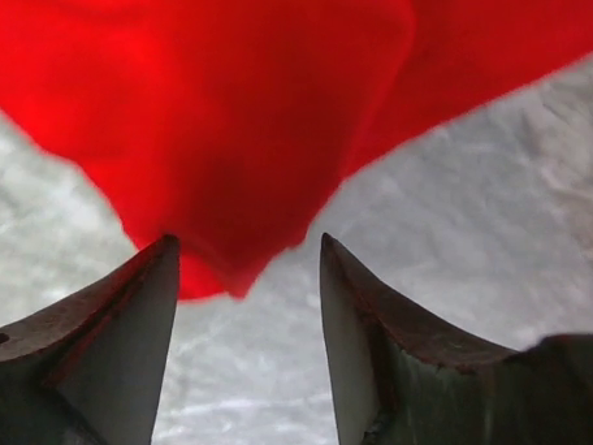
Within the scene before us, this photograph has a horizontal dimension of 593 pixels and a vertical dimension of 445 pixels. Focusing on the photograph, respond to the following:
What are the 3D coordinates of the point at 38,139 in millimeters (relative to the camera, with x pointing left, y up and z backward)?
(65, 21, -124)

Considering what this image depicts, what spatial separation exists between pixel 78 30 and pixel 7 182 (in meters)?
0.054

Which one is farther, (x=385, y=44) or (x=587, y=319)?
(x=587, y=319)

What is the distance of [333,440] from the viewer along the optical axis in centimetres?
29.2

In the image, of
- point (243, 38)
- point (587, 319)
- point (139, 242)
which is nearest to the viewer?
point (243, 38)

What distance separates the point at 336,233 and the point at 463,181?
0.041 metres

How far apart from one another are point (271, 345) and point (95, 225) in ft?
0.301

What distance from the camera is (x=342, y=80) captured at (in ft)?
0.378

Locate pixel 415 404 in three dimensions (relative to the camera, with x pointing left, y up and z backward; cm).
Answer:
(-1.3, -1.9, -5.7)

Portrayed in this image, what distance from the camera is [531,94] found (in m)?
0.127

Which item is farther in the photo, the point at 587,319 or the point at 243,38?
the point at 587,319

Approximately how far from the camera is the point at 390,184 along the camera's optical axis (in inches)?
5.78

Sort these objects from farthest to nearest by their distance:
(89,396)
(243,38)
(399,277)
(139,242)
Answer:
(399,277) > (139,242) > (243,38) > (89,396)

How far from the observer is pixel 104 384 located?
85mm

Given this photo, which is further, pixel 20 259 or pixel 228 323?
pixel 228 323

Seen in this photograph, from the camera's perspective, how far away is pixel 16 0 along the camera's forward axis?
0.321 feet

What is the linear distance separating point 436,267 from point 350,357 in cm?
9.2

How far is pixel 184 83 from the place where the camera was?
11.5 centimetres

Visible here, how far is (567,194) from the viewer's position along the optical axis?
15.6cm

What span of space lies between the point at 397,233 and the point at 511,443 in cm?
12.3

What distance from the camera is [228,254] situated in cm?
15.9

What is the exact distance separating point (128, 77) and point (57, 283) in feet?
0.288

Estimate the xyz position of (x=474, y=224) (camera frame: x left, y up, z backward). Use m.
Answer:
(-0.055, 0.000, -0.163)
